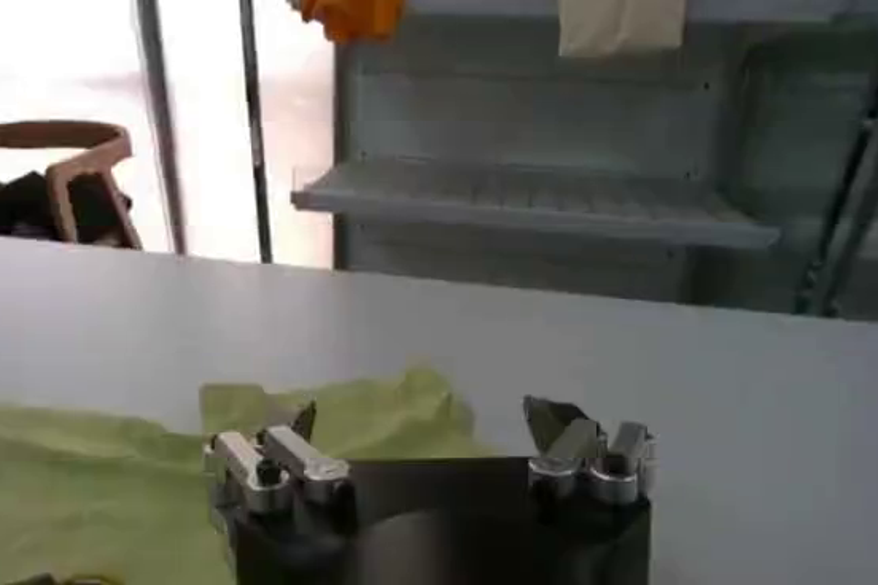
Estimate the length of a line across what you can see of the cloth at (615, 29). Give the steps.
True size ~ 19.1 cm
Edge pixels: (560, 29), (683, 29)
Size in the image = 683 - 560 = 123 px
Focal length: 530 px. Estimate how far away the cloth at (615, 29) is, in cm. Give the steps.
Distance from the camera = focal length * true size / size in the image = 530 * 19.1 / 123 = 82.3 cm
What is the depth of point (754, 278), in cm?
101.0
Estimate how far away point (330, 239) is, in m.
1.730
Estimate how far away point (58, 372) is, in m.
0.343
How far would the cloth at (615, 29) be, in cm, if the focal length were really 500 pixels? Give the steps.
Distance from the camera = focal length * true size / size in the image = 500 * 19.1 / 123 = 77.6 cm
